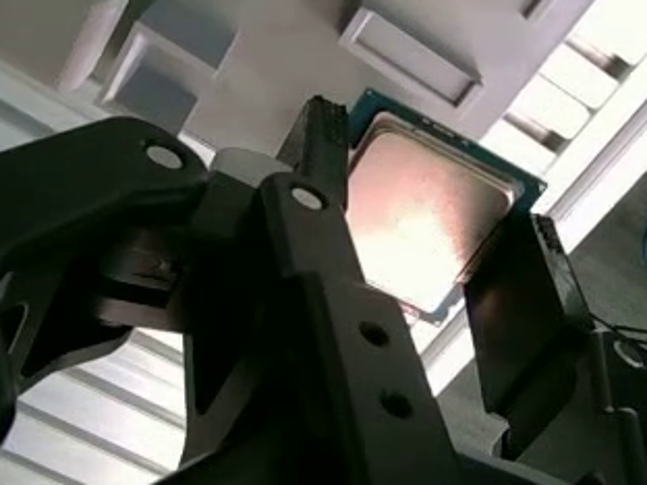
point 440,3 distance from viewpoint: 314 millimeters.
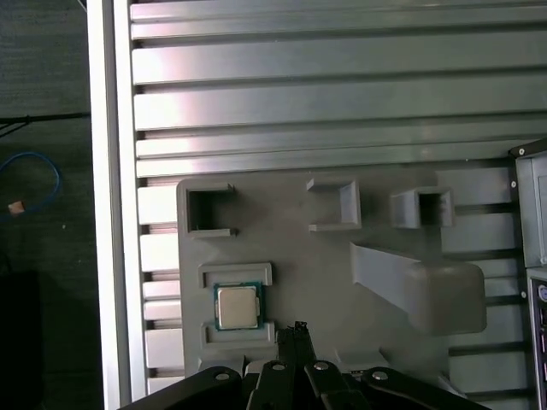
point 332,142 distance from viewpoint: 290 millimeters.
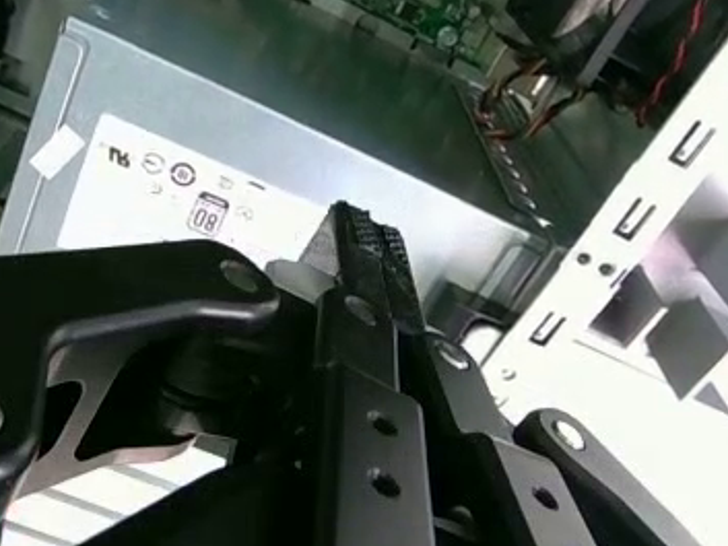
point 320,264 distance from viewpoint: 150 millimeters.
